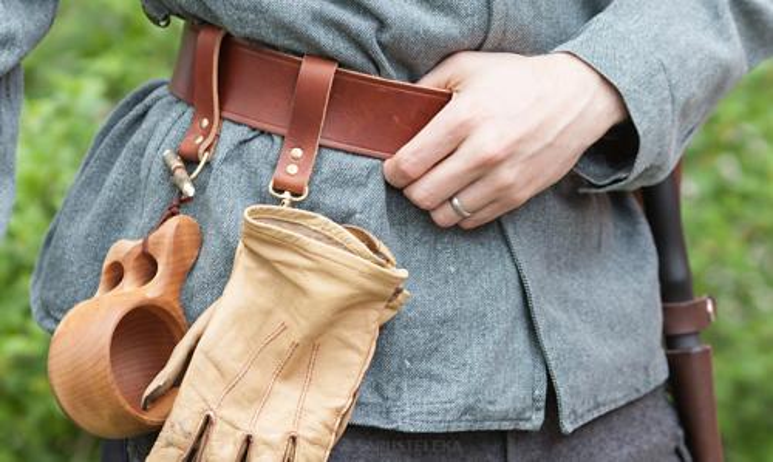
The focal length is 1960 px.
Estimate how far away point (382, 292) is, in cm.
105.9
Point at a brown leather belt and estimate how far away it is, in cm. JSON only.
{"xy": [294, 96], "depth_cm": 112.4}
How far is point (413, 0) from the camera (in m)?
1.124
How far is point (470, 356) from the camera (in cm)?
113.7
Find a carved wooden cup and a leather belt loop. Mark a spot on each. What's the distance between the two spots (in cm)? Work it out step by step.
Carved wooden cup: pixel (124, 334), depth ≈ 111.0 cm
Leather belt loop: pixel (305, 125), depth ≈ 112.2 cm
Gap in the image plane ≈ 15.7 cm
Depth gap = 112.2 − 111.0 = 1.2 cm
Total distance = √(gap in the image plane² + depth gap²) = √(15.7² + 1.2²) = 15.7 cm
